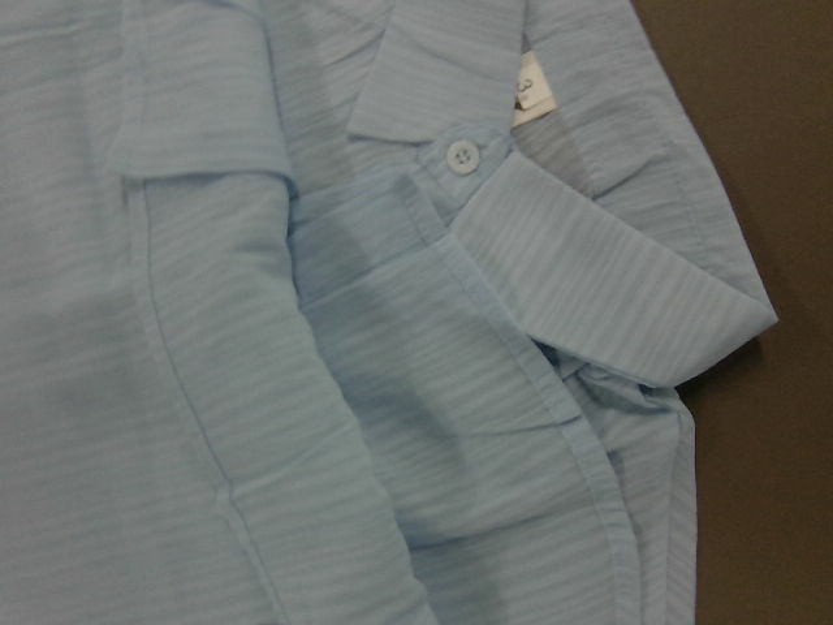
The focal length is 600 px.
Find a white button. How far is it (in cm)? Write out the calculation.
Location: (464, 155)
Endpoints: (463, 139), (463, 175)
Span in the image = 175 - 139 = 36 px
True span ≈ 1.3 cm
Depth = focal length · true span / span in the image = 600 · 1.3 / 36 = 21.7 cm
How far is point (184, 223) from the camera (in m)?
0.231
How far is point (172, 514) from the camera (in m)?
0.215
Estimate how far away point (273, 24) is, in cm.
23.7
